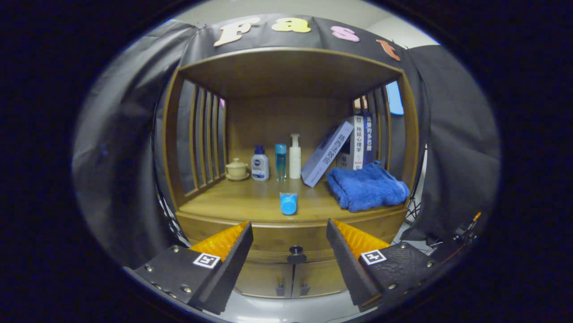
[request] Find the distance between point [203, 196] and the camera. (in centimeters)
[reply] I'd estimate 35.6 centimeters.
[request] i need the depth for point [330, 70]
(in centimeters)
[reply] Close to 28.5 centimeters.
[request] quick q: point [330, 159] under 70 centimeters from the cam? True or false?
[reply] True.
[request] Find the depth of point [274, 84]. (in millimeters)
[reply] The depth is 400 millimeters.
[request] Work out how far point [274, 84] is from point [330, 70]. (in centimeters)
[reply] It comes to 19.3 centimeters.
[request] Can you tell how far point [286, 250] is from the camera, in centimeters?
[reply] I'd say 26.0 centimeters.
